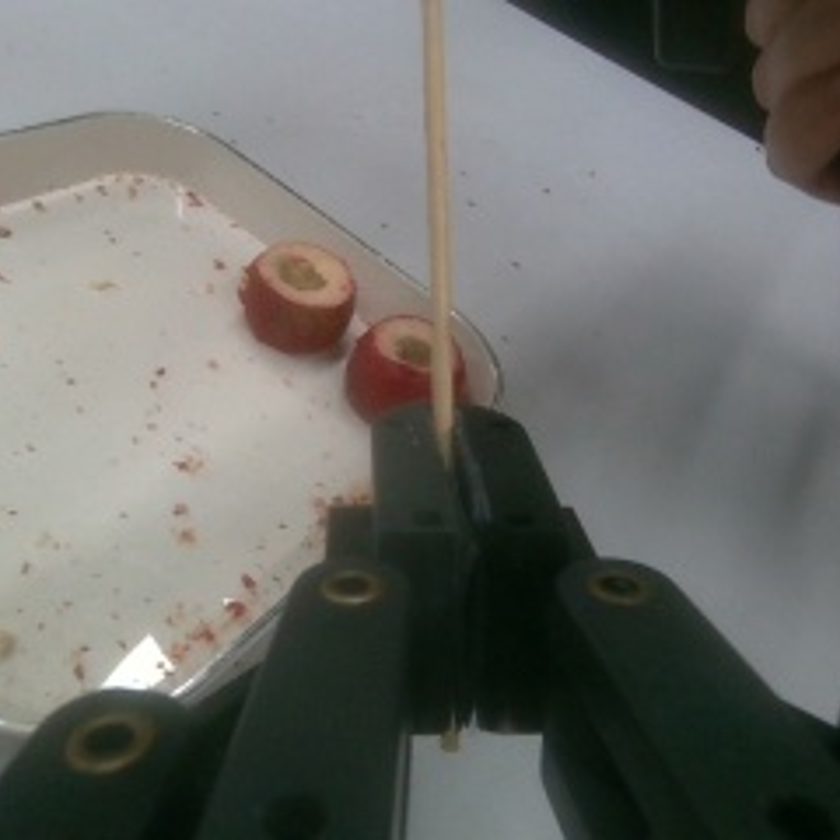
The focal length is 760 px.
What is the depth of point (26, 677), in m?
0.131
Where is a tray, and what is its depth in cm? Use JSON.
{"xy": [50, 463], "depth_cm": 16.0}
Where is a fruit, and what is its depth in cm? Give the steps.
Position in the image: (299, 288)
Edge pixels: (239, 297), (355, 297)
Size in pixels = 355 - 239 = 116 px
Physical size ~ 3.0 cm
Distance = focal length * physical size / size in pixels = 760 * 3.0 / 116 = 19.7 cm
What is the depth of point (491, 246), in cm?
27.5
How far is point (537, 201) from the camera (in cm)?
30.7
